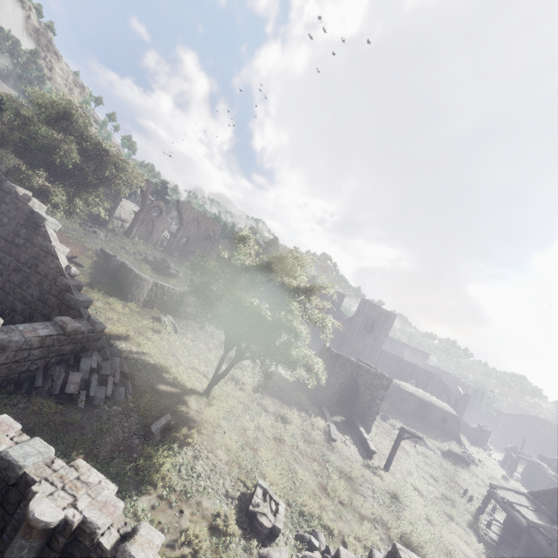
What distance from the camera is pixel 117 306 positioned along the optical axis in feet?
65.3

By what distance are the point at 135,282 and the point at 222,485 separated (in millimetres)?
16492

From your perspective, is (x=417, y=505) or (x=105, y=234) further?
(x=105, y=234)

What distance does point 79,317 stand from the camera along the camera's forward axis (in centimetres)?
1190

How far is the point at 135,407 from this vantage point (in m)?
12.0

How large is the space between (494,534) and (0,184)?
123ft

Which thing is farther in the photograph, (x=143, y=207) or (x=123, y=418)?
(x=143, y=207)

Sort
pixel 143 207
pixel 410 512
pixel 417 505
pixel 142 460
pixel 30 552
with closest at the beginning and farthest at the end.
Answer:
pixel 30 552 < pixel 142 460 < pixel 410 512 < pixel 417 505 < pixel 143 207

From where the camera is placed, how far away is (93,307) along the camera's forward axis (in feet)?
59.8

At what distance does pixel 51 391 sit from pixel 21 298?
4.85 meters

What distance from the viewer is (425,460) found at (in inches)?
1062

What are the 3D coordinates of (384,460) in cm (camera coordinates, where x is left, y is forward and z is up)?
(-849, 2236, -1457)

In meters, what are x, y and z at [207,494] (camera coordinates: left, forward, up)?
(2.56, 9.94, -7.69)

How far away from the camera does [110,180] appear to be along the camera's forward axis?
1947cm

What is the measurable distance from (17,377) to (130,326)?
929 cm

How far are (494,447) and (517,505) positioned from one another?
4706cm

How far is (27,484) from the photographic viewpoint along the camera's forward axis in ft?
20.1

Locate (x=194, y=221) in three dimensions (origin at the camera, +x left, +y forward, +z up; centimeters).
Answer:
(1604, 5319, 1105)

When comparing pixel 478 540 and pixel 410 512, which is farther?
pixel 478 540

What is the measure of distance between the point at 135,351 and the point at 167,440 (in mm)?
6839

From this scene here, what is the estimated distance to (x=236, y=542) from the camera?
8914 millimetres

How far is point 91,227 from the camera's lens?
33500mm

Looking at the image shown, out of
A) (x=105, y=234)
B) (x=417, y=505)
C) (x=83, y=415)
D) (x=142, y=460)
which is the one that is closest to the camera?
(x=142, y=460)
